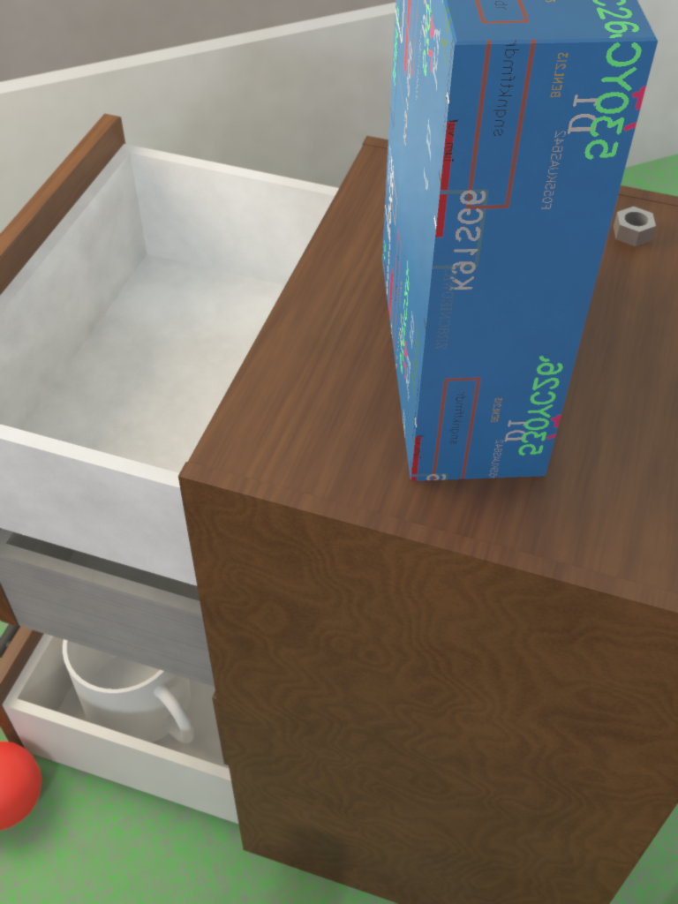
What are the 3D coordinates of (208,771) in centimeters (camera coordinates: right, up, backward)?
(-9.6, -23.4, -75.9)

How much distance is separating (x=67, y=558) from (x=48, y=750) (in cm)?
22.8

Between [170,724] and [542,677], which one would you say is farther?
[170,724]

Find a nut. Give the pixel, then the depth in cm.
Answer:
[634, 226], 55.6 cm

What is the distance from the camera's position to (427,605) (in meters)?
0.467

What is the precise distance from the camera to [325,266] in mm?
548

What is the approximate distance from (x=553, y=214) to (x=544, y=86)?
0.049 metres

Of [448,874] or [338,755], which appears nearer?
[338,755]

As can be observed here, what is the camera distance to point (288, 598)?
0.503 meters

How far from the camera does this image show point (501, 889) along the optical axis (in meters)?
0.698

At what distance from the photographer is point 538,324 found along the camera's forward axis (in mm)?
386

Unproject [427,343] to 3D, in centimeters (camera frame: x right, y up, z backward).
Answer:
(3.3, 4.1, -39.0)

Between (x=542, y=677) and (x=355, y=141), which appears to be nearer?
(x=542, y=677)

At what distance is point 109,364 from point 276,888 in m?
0.427

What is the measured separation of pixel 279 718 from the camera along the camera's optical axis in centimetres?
60.9

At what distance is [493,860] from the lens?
66.5 centimetres

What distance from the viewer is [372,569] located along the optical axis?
18.12 inches

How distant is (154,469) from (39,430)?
15.5cm
